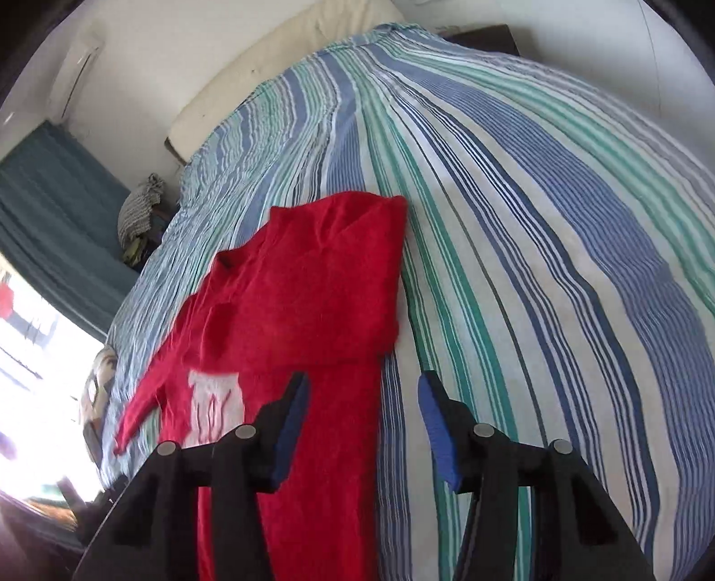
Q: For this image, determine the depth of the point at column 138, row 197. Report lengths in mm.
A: about 1628 millimeters
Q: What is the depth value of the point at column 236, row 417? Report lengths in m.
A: about 0.212 meters
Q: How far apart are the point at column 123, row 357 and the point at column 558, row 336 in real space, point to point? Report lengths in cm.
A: about 96.1 centimeters
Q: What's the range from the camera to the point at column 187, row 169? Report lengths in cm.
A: about 152.0 centimeters
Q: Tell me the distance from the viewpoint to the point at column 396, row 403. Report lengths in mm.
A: about 159 millimeters
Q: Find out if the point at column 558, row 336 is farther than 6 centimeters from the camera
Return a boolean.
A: true
